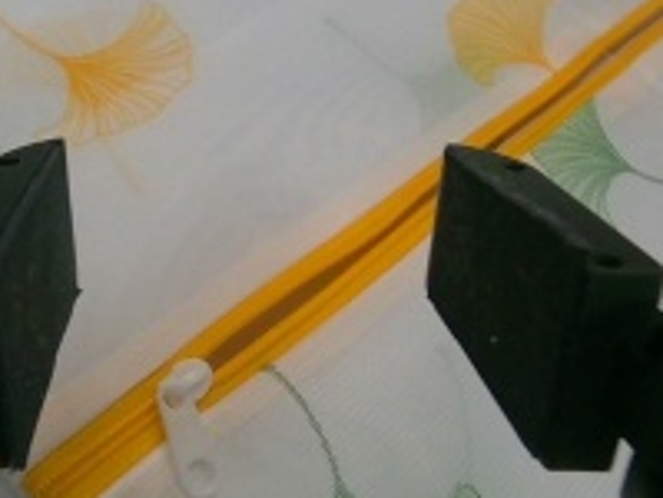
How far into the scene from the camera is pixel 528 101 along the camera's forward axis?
227 mm

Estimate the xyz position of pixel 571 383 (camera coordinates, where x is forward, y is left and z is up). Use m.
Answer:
(0.088, -0.027, -0.015)

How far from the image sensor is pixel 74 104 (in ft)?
0.57

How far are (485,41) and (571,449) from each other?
0.554ft

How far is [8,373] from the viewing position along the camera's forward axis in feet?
0.24

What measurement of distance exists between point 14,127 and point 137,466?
8.5 centimetres

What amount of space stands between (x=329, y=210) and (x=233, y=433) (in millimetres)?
63

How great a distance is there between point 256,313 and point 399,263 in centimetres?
4.1

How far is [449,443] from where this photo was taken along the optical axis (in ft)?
0.55

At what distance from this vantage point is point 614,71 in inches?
9.69

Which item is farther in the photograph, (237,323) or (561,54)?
(561,54)

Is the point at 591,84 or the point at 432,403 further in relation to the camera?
the point at 591,84

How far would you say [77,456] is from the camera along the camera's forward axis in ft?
0.44

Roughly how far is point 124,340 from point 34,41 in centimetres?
8.5

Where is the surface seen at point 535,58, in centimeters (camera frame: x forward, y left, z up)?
(23.7, -6.2, 6.0)

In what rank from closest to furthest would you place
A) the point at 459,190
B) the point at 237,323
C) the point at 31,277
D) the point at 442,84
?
the point at 31,277 < the point at 459,190 < the point at 237,323 < the point at 442,84

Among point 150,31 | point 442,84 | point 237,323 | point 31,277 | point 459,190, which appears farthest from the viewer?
point 442,84

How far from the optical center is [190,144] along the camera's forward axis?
17.9 centimetres

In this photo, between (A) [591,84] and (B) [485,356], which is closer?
(B) [485,356]

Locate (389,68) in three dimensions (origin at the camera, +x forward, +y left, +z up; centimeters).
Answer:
(21.5, -1.6, 5.3)

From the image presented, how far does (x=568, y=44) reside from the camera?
245 mm

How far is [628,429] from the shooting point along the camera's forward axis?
3.45 inches
